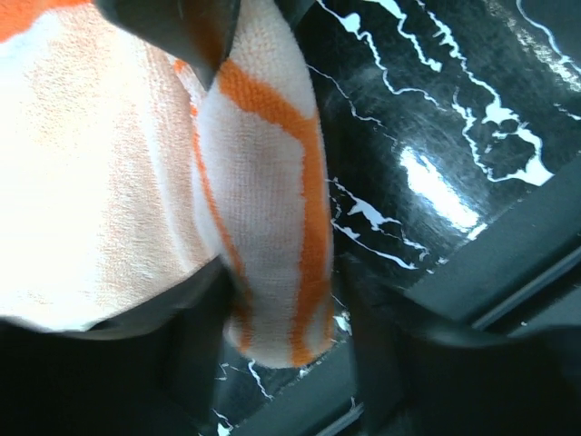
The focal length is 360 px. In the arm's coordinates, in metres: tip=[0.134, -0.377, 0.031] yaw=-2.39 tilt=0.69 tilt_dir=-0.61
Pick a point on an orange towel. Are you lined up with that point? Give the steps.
Orange towel: pixel (267, 227)
Where the gripper would land, going straight down: (287, 267)
Offset right in the image ≈ -0.001 m
Offset up in the image ≈ 0.023 m
Image right, in the arm's axes = (cos(yaw), sin(yaw)) = (cos(-2.39), sin(-2.39)) = (-0.731, -0.683)
Image up, in the arm's axes = (-sin(yaw), cos(yaw)) = (0.683, -0.731)
Move = offset right · image right + offset up · image up = -0.001 · (-0.731, -0.683) + 0.023 · (0.683, -0.731) = (0.016, -0.016) m
Goal = tip + move = (0.134, -0.377) + (0.016, -0.016) = (0.150, -0.393) m
Length of the move = √(0.016² + (-0.016)²) = 0.023 m
Lined up (within 0.02 m)? 0.023 ≥ 0.02, so no
